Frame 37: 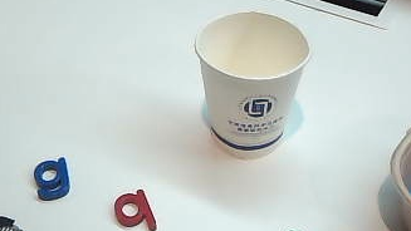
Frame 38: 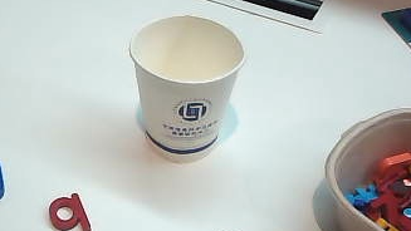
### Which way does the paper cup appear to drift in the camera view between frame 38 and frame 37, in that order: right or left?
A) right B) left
A) right

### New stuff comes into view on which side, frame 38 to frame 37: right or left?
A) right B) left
B) left

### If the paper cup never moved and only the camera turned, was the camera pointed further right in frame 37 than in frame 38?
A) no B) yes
A) no

